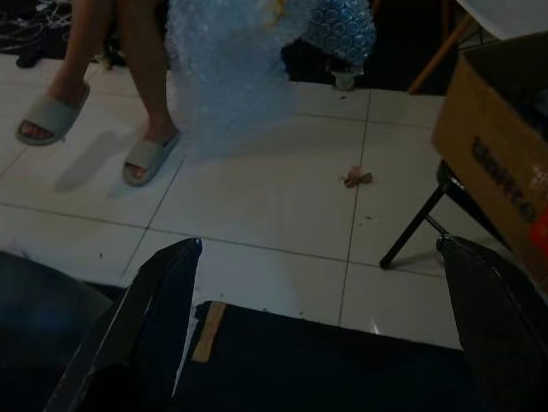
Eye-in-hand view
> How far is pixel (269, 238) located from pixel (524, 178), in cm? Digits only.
69.3
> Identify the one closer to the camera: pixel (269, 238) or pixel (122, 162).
pixel (269, 238)
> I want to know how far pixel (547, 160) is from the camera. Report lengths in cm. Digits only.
46.1
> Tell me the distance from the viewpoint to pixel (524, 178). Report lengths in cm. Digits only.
50.4
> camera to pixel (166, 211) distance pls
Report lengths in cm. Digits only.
117.6
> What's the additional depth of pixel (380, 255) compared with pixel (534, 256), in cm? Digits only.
53.0
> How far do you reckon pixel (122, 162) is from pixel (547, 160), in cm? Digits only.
120.4
